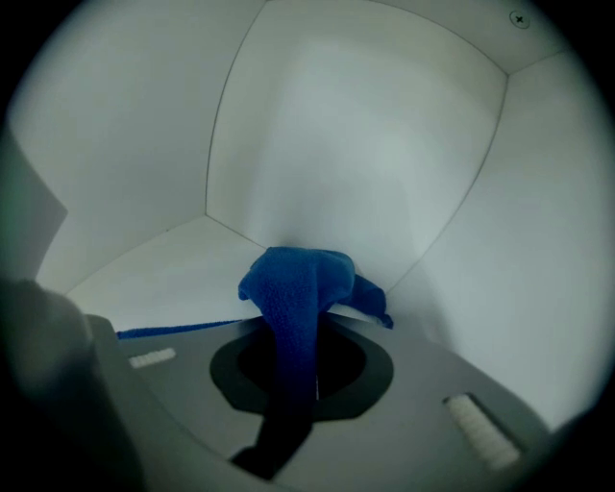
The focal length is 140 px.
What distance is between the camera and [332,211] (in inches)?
4.97

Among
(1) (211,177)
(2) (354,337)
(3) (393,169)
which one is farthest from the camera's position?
(1) (211,177)

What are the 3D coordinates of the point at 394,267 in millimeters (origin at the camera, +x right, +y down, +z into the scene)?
(86, 24, 128)

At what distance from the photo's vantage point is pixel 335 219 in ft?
0.420

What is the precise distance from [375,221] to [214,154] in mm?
185

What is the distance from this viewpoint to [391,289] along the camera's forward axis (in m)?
0.136

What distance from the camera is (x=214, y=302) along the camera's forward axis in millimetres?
116

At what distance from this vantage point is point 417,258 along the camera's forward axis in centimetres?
11.5

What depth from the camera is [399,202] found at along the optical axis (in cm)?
10.3

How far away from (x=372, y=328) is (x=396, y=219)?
0.284ft

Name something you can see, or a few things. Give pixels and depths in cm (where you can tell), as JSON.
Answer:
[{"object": "cloth", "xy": [295, 288], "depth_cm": 8.8}, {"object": "board", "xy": [159, 261]}]

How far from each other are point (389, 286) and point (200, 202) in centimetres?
25.2

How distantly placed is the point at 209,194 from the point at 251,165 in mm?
77

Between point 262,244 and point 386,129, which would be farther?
point 262,244

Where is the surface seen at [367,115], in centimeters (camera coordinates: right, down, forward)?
(4.5, -9.5, 8.2)

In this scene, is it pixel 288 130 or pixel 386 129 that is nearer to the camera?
pixel 386 129

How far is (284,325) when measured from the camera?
7.5 centimetres

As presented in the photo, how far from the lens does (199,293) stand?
0.379ft
